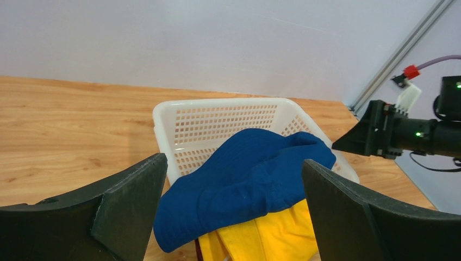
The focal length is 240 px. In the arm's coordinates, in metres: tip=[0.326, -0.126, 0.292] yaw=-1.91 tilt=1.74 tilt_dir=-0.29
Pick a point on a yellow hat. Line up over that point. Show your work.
Yellow hat: pixel (274, 237)
Spot straight below the gripper: below the image
Error right in the image ≈ 0.090 m
Error up in the image ≈ 0.028 m
Image right, in the arm's axes = (cos(yaw), sin(yaw)) = (cos(-1.91), sin(-1.91)) = (-0.333, -0.943)
Image up, in the arm's axes = (-sin(yaw), cos(yaw)) = (0.943, -0.333)
Move = error right × image right + error up × image up = 0.090 × (-0.333, -0.943) + 0.028 × (0.943, -0.333) = (-0.004, -0.094) m
New position = tip + move = (0.326, -0.126) + (-0.004, -0.094) = (0.322, -0.220) m
Distance to move = √((-0.004)² + (-0.094)²) = 0.094 m
Lined up before the move (within 0.02 m)? 0.094 ≥ 0.02, so no
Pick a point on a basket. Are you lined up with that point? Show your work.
Basket: pixel (195, 122)
Spot straight below the gripper: below the image
Error right in the image ≈ -0.027 m
Error up in the image ≈ 0.279 m
Image right, in the arm's axes = (cos(yaw), sin(yaw)) = (cos(-1.91), sin(-1.91)) = (-0.333, -0.943)
Image up, in the arm's axes = (-sin(yaw), cos(yaw)) = (0.943, -0.333)
Move = error right × image right + error up × image up = -0.027 × (-0.333, -0.943) + 0.279 × (0.943, -0.333) = (0.272, -0.067) m
New position = tip + move = (0.326, -0.126) + (0.272, -0.067) = (0.598, -0.193) m
Distance to move = √(0.272² + (-0.067)²) = 0.280 m
Lined up (within 0.02 m)? 0.280 ≥ 0.02, so no
